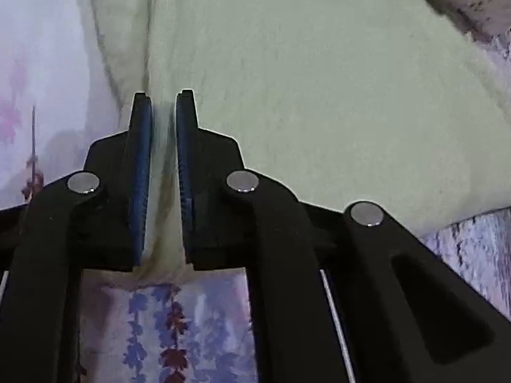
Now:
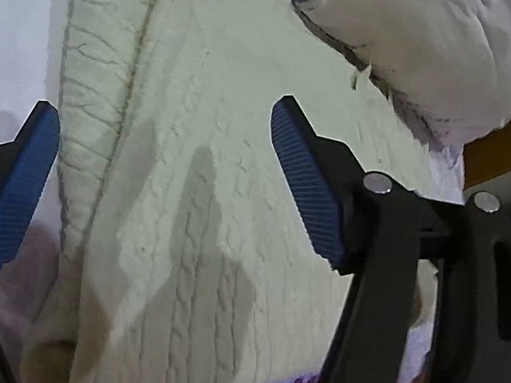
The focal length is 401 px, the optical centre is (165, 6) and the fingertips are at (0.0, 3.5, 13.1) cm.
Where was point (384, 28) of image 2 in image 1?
out of view
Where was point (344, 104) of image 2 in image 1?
[369, 1]
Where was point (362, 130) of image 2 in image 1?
[395, 24]
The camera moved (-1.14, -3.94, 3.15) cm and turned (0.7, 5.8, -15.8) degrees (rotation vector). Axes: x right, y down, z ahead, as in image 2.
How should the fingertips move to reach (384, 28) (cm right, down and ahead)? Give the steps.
In image 1: out of view, so can't triangulate
Depth by eye ≈ 29.8 cm
Right of the camera ≈ 18.2 cm
Down from the camera ≈ 1.8 cm
Offset = (right, down, depth) - fingertips = (18.2, 1.8, 29.8) - (0.0, 3.5, 13.1) = (18.2, -1.7, 16.7) cm
Is that point where the fingertips would close? no
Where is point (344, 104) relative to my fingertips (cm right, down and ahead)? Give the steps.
In image 1: (369, 1)
Lens distortion: too large to triangulate
Depth by eye ≈ 27.5 cm
Right of the camera ≈ 13.5 cm
Down from the camera ≈ 7.4 cm
Offset = (right, down, depth) - fingertips = (13.5, 7.4, 27.5) - (0.0, 3.5, 13.1) = (13.5, 3.9, 14.4) cm
Is that point where the fingertips would close? no
